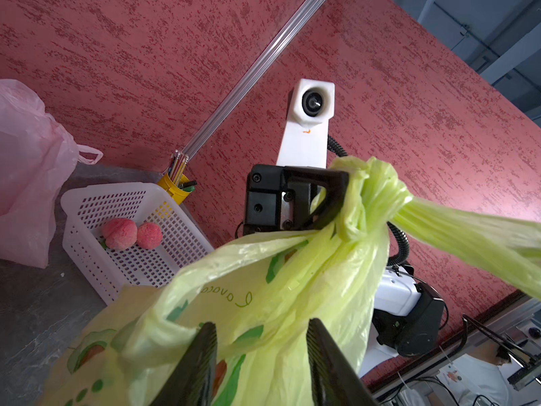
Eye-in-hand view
1. What's the distance from my viewpoint to point column 430, row 368?
[1] 690 mm [2] 407 mm [3] 240 mm
[1] 690 mm
2. Give the depth of point column 173, row 108 relative to the camera.
[1] 1259 mm [2] 691 mm
[2] 691 mm
3. distance from camera to the knot @ column 372, row 196?
[1] 76 mm [2] 179 mm [3] 116 mm [4] 275 mm
[3] 116 mm
4. ok so point column 498, row 260 and point column 245, row 97, which one is further away from the camera in this shot
[1] point column 498, row 260 [2] point column 245, row 97
[2] point column 245, row 97
5. What's the straight distance from point column 173, row 108 over to the knot @ column 372, row 196?
[1] 3480 mm [2] 331 mm [3] 1589 mm [4] 726 mm
[4] 726 mm
6. What's the length of the vector from point column 420, row 312 to point column 430, row 368?
[1] 541 mm [2] 248 mm
[1] 541 mm
